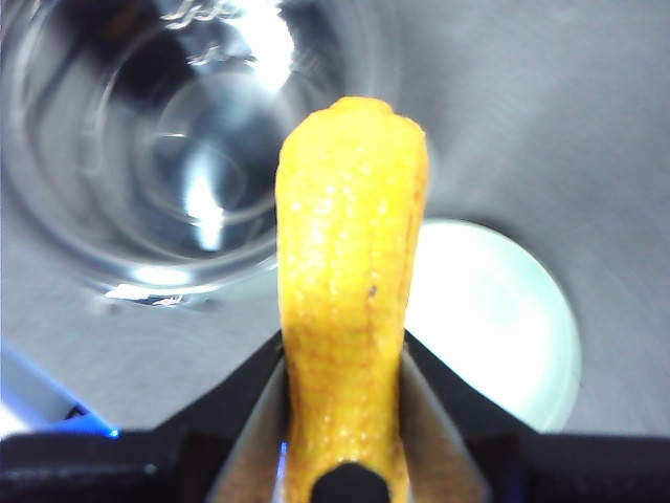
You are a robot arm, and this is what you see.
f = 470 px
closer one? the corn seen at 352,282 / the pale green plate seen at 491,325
The corn
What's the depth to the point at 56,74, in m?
0.297m
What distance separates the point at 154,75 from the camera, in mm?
343mm
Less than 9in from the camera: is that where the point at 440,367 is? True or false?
True
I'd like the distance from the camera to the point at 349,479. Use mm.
90mm
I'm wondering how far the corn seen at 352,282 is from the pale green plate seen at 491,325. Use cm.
30.7cm
